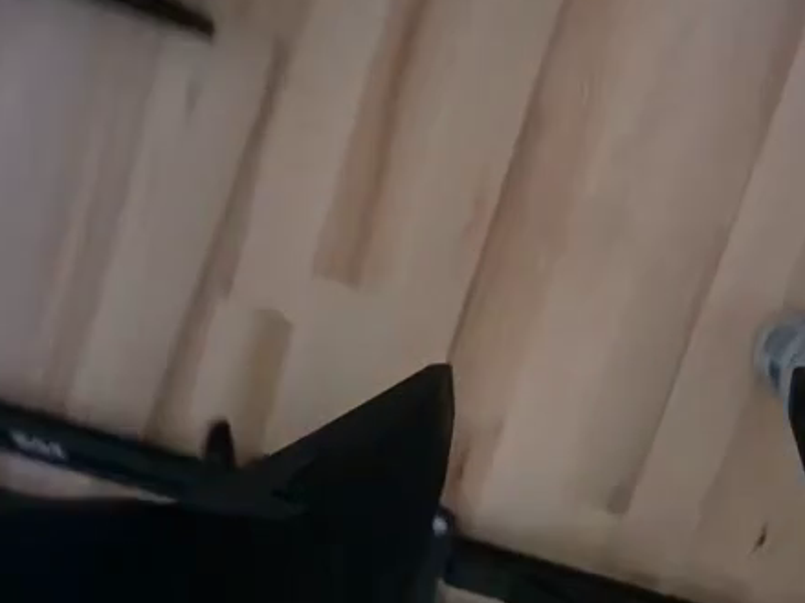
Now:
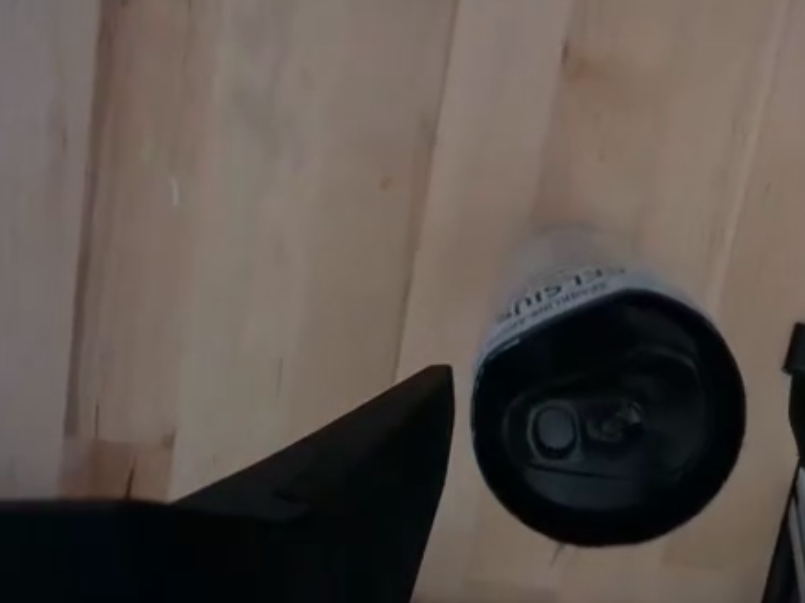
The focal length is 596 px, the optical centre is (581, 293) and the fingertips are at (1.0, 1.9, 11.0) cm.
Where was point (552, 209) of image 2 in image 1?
[798, 302]
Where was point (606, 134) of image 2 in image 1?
out of view
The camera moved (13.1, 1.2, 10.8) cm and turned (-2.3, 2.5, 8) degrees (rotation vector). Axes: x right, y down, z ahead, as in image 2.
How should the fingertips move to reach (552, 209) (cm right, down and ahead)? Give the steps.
Match in image 1: (798, 302)
Lens distortion: small
Without the rotation = (798, 302) rotated by (2.3, -2.5, -8) degrees = (767, 250)
Shift in x = 767 - 552 = 215 px
Pixels from centre = 767 - 581 = 186 px
Depth = (focal length · move right - pixels from centre · move ahead) / shift = (596 · 13.1 - 186 · 10.8) / 215 = (7807.6 - 2008.8) / 215 = 5798.8 / 215 = 27.0 cm
Right of the camera = (x - centre x) · depth / focal length = (552 - 581) · 27.0 / 596 = -1.3 cm
Down from the camera = (y - centre y) · depth / focal length = (209 - 293) · 27.0 / 596 = -3.8 cm
Offset = (right, down, depth) - fingertips = (-1.3, -3.8, 27.0) - (1.0, 1.9, 11.0) = (-2.3, -5.7, 16.0) cm
Would closing now pinch that exact spot? no
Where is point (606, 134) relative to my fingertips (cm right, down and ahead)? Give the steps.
Match in image 1: out of view, so can't triangulate
Depth ≈ 26.7 cm
Right of the camera = (x - centre x) · depth / focal length = (606 - 581) · 26.7 / 596 = 1.1 cm
Down from the camera = (y - centre y) · depth / focal length = (134 - 293) · 26.7 / 596 = -7.1 cm
Offset = (right, down, depth) - fingertips = (1.1, -7.1, 26.7) - (1.0, 1.9, 11.0) = (0.1, -9.0, 15.7) cm
Would closing now pinch that exact spot? no
